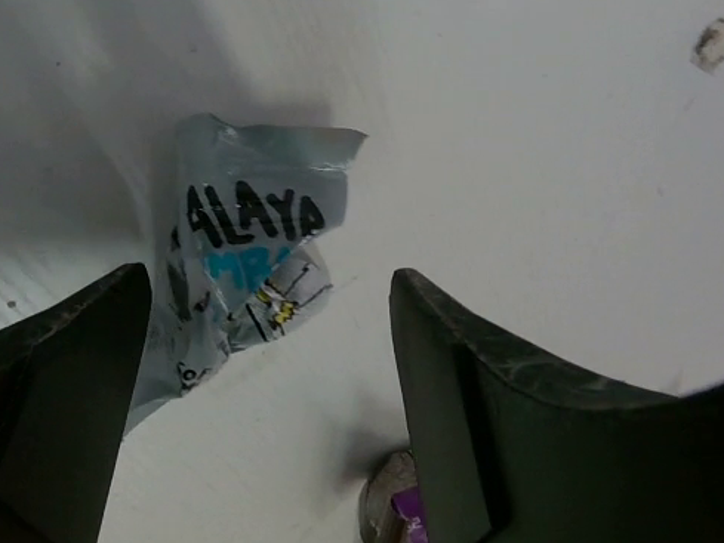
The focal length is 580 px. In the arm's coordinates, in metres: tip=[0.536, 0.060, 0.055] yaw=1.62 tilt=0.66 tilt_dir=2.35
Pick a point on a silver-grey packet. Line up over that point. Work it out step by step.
Silver-grey packet: at (252, 225)
Spot straight below the gripper: (255, 267)
Error right in the picture: about 0.001 m
Error up in the picture: about 0.011 m
Picture right, in the arm's axes = (cos(yaw), sin(yaw)) = (cos(1.62), sin(1.62)) = (-0.049, 0.999)
Picture up, in the arm's axes = (-sin(yaw), cos(yaw)) = (-0.999, -0.049)
Move = error right * picture right + error up * picture up = 0.001 * (-0.049, 0.999) + 0.011 * (-0.999, -0.049) = (-0.011, 0.000) m
Goal = tip + move = (0.536, 0.060) + (-0.011, 0.000) = (0.525, 0.060) m
Length of the move = sqrt((-0.011)^2 + 0.000^2) = 0.011 m
Lined up before moving (within 0.02 m)? 0.011 < 0.02, so yes
